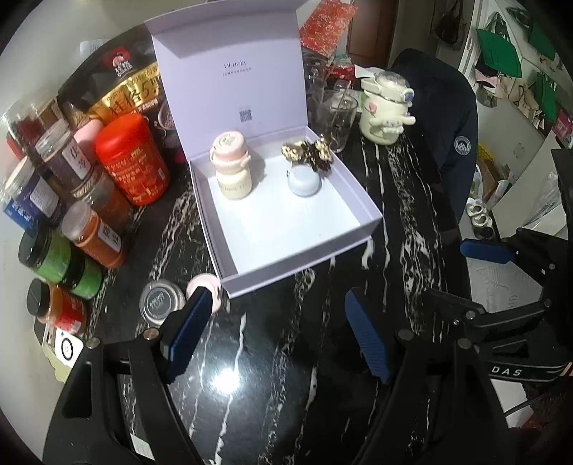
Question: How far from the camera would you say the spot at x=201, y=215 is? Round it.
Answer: Approximately 29 centimetres.

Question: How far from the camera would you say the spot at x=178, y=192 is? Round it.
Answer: Approximately 37 centimetres.

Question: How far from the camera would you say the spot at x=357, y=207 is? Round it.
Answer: Approximately 33 centimetres.

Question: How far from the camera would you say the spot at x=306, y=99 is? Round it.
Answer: Approximately 34 centimetres.

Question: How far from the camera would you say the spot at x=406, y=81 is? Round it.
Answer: Approximately 31 centimetres.

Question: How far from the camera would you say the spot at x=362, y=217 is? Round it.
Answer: Approximately 33 centimetres.

